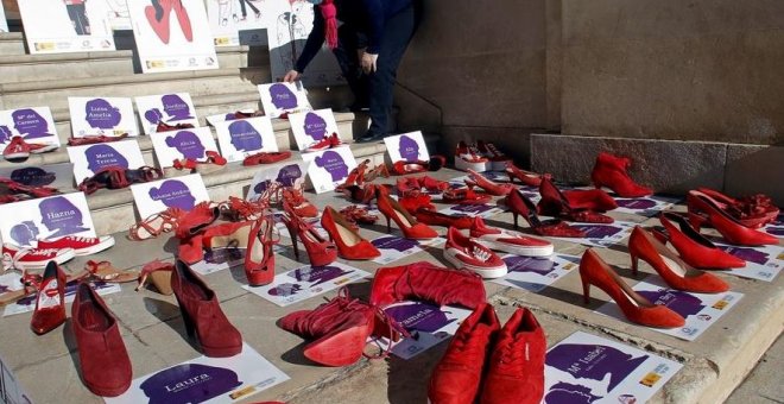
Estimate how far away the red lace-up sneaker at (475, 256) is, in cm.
287.3
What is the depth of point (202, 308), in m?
2.128
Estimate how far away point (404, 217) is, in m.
3.490
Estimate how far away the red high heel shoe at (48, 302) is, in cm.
249.0
